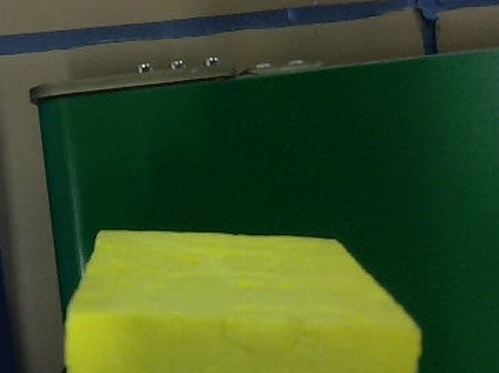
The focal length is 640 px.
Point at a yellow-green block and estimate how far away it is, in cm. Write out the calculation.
Pixel: (225, 354)
Endpoints: (66, 351), (419, 351)
Size in pixels = 419 - 66 = 353 px
Actual size ~ 6.2 cm
Depth = focal length * actual size / size in pixels = 640 * 6.2 / 353 = 11.2 cm
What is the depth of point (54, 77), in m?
0.314
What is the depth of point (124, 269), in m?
0.132
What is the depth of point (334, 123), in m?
0.259
